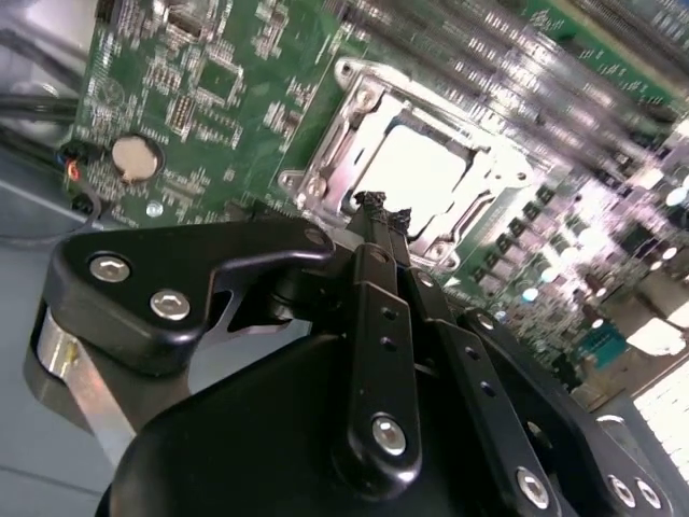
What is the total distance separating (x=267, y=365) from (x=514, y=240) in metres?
0.17

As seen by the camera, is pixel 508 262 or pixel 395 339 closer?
pixel 395 339

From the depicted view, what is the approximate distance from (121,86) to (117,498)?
0.591ft

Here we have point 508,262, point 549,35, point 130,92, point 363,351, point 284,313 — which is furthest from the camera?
point 508,262

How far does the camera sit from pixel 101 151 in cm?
19.6

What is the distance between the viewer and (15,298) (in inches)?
6.31

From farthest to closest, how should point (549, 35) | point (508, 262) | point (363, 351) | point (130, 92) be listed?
point (508, 262) → point (130, 92) → point (549, 35) → point (363, 351)

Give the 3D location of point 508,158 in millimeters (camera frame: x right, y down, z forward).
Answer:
(75, -44, 193)

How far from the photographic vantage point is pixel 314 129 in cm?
19.0

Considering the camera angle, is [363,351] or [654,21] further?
[654,21]

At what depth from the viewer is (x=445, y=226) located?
0.21 m

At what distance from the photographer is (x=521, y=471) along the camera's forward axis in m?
0.07

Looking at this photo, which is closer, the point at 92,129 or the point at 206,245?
the point at 206,245

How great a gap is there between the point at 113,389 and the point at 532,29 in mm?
181

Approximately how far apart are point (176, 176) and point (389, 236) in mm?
116

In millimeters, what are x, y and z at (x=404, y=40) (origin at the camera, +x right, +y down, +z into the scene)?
(24, -85, 167)

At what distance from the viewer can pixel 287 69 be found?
177mm

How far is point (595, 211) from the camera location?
20.8cm

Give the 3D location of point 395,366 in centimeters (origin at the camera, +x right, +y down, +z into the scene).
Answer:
(1.0, 2.0, 7.7)

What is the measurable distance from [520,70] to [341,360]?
0.15m

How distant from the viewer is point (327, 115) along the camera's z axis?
18.6cm

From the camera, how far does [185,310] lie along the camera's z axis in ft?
0.24

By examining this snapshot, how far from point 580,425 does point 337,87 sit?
150 mm
